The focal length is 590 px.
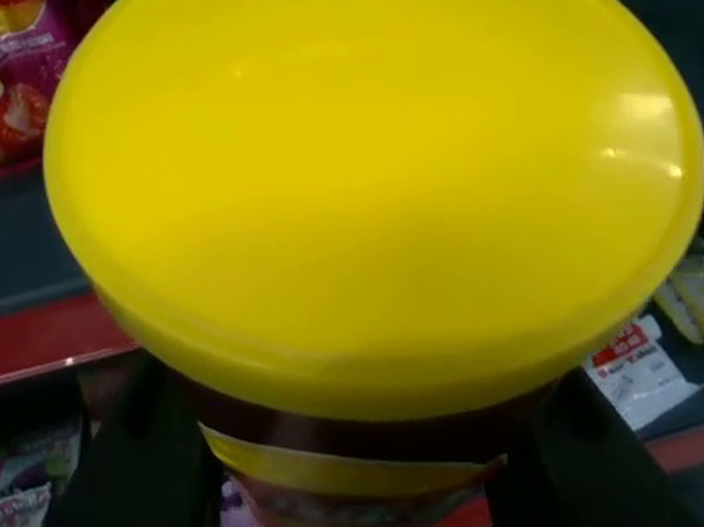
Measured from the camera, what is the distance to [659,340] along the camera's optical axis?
2.506ft

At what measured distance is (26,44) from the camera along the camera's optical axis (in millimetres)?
400

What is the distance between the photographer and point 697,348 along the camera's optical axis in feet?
2.495

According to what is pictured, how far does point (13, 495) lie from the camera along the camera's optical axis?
0.652m

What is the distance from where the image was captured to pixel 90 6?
44.7cm

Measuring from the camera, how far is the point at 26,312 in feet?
0.979

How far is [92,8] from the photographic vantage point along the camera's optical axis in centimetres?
44.9

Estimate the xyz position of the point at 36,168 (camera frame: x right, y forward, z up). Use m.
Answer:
(-0.246, 0.439, 0.075)

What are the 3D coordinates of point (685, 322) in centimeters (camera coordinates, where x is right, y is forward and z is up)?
(42.6, 78.5, -7.7)

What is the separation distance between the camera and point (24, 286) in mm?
311
